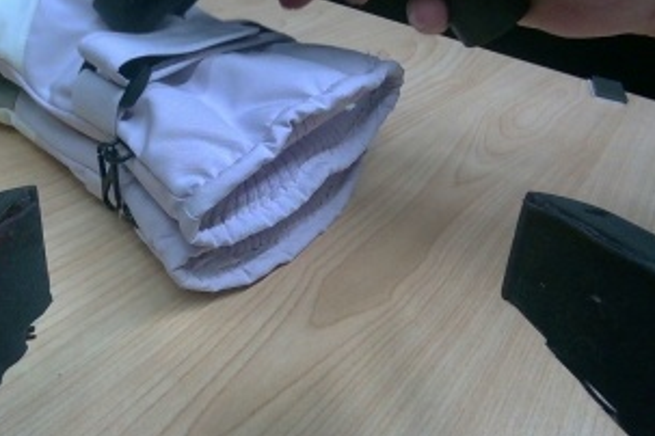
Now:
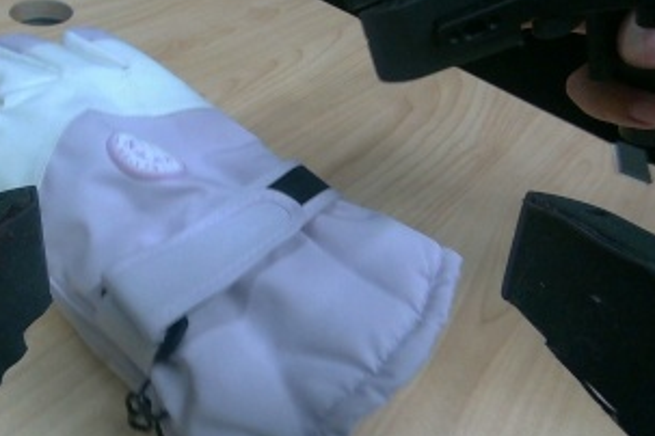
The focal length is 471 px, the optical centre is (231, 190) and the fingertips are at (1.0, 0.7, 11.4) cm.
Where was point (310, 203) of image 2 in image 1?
[265, 34]
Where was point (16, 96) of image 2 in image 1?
out of view
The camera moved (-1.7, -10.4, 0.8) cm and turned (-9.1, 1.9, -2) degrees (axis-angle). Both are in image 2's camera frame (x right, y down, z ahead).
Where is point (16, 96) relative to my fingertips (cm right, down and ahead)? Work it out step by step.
In image 1: out of view, so can't triangulate
Depth by eye ≈ 18.8 cm
Right of the camera = (x - centre x) × depth / focal length = (16 - 231) × 18.8 / 471 = -8.6 cm
Down from the camera = (y - centre y) × depth / focal length = (96 - 190) × 18.8 / 471 = -3.8 cm
From the fingertips = (right, down, depth) - fingertips = (-8.6, -3.8, 18.8) - (1.0, 0.7, 11.4) = (-9.6, -4.5, 7.4) cm
Is that point where the fingertips would close? no
